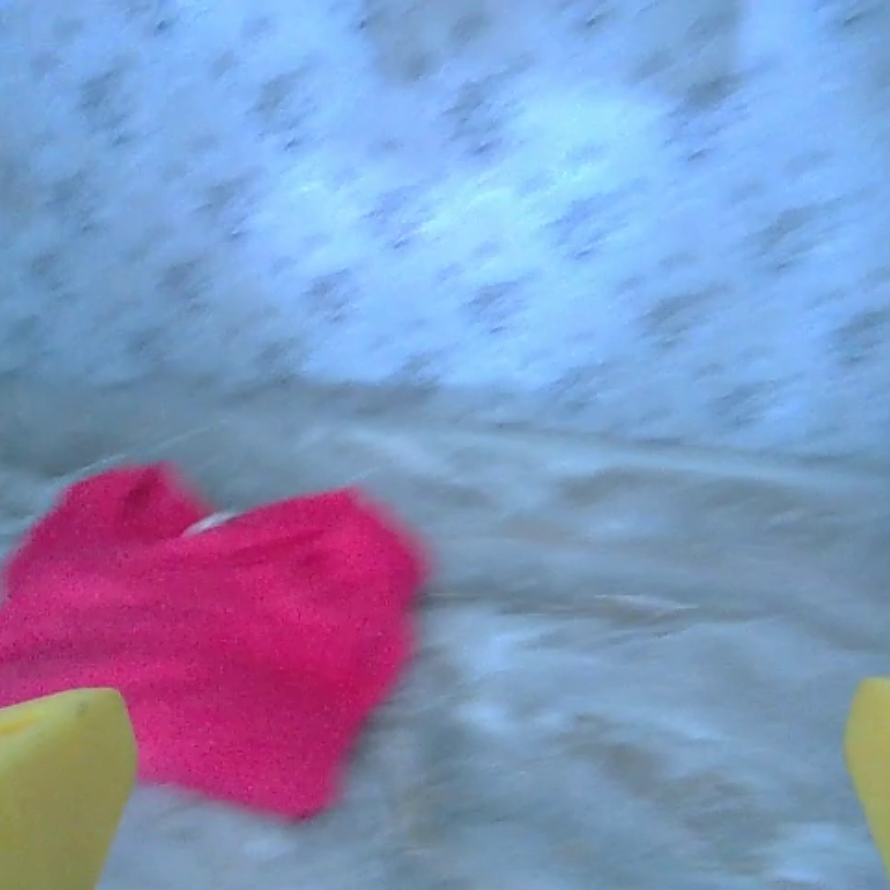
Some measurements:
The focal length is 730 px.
Where does the shirt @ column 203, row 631 sit laterally compared with the fingertips? left by 15.3 centimetres
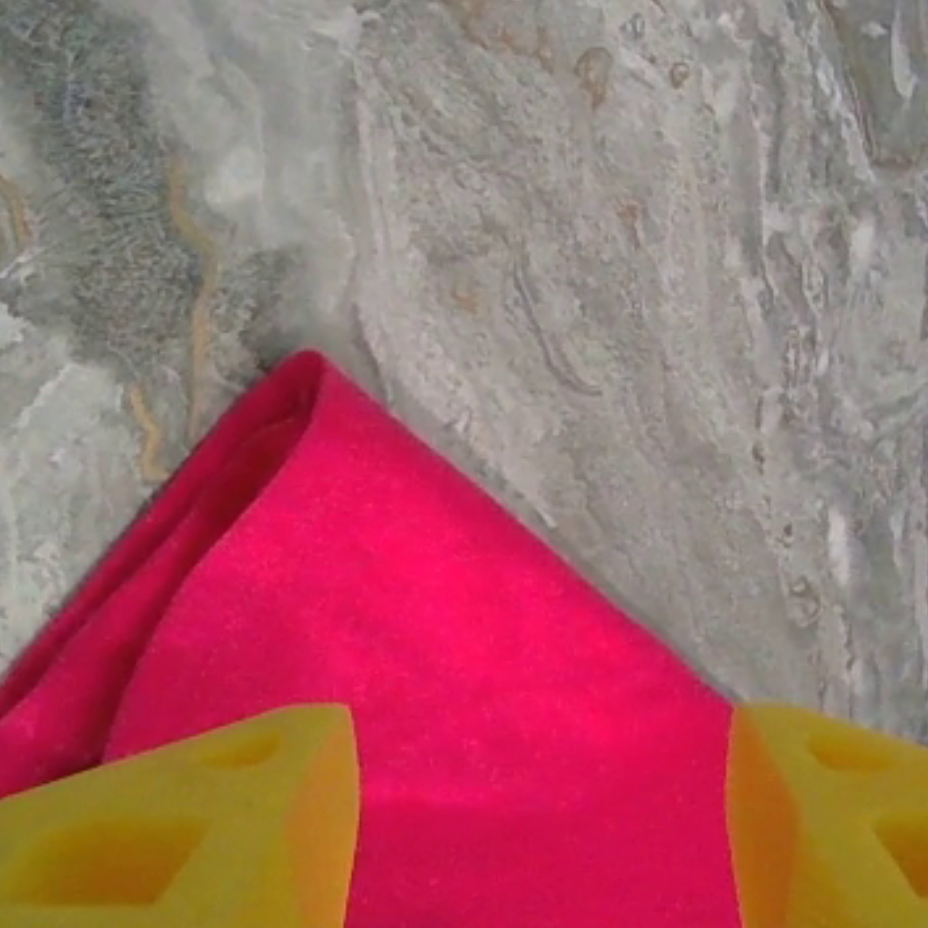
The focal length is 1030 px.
Where does the shirt @ column 462, row 635 sit laterally compared with the fingertips? left by 1.9 centimetres
